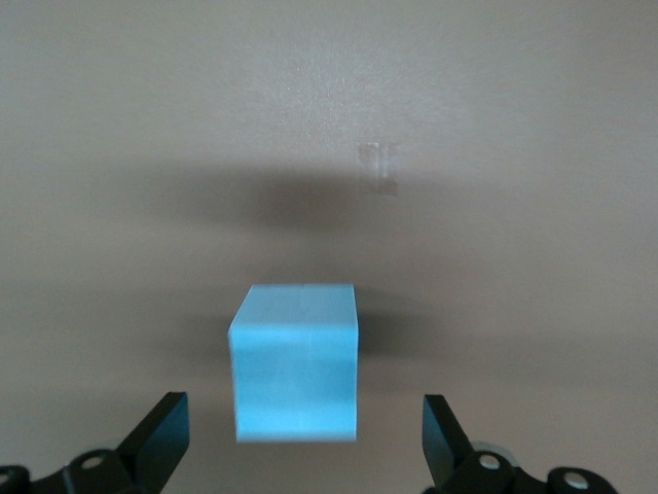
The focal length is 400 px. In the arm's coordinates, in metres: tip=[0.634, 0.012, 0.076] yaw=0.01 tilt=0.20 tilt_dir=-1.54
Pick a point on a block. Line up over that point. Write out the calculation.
Block: at (295, 363)
Going straight down, the gripper lands at: (310, 360)
Error right in the image: about -0.007 m
Error up in the image: about -0.002 m
Image right, in the arm's axes = (cos(yaw), sin(yaw)) = (cos(0.01), sin(0.01)) = (1.000, 0.010)
Image up, in the arm's axes = (-sin(yaw), cos(yaw)) = (-0.010, 1.000)
Move = error right * image right + error up * image up = -0.007 * (1.000, 0.010) + (-0.002) * (-0.010, 1.000) = (-0.007, -0.002) m
Target = tip + move = (0.634, 0.012) + (-0.007, -0.002) = (0.627, 0.010) m
Length of the move = sqrt((-0.007)^2 + (-0.002)^2) = 0.007 m
Already lined up (within 0.02 m)? 0.007 < 0.02, so yes
